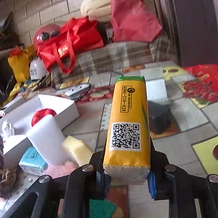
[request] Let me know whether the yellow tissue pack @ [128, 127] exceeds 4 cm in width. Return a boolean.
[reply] false
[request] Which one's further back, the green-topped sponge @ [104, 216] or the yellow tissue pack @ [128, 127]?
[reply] the green-topped sponge
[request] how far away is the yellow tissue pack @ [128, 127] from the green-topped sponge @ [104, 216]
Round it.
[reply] around 10 cm
